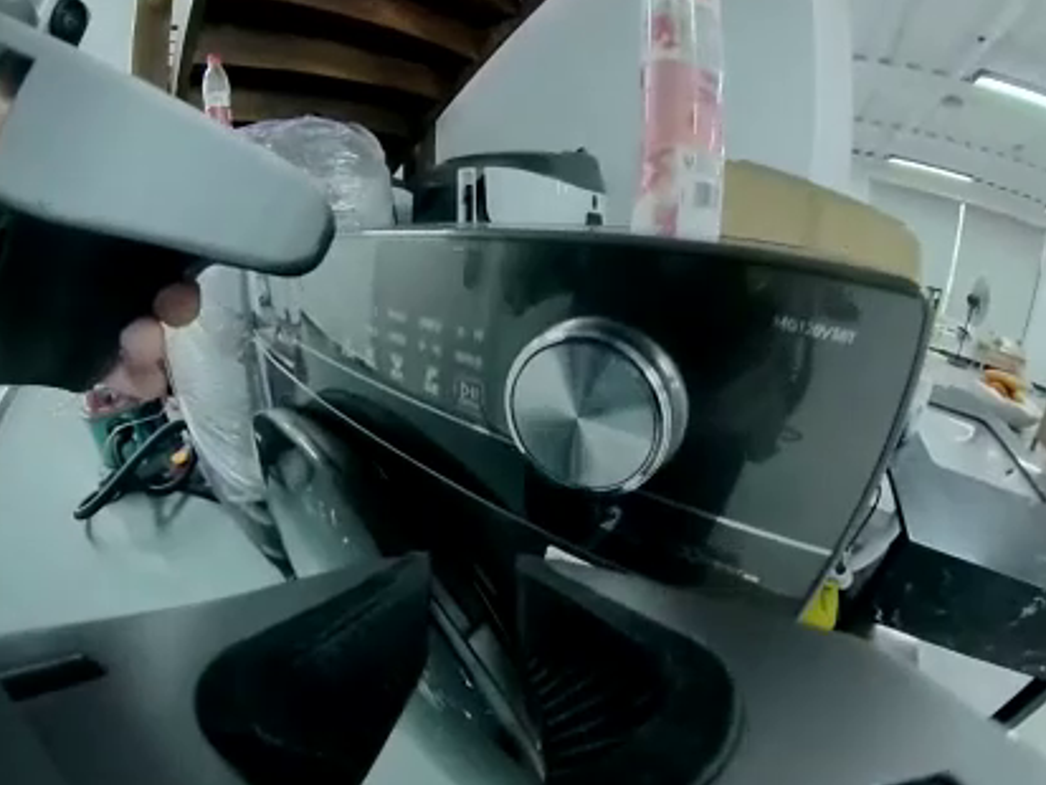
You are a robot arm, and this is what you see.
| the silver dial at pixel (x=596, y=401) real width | 6.3 centimetres. |
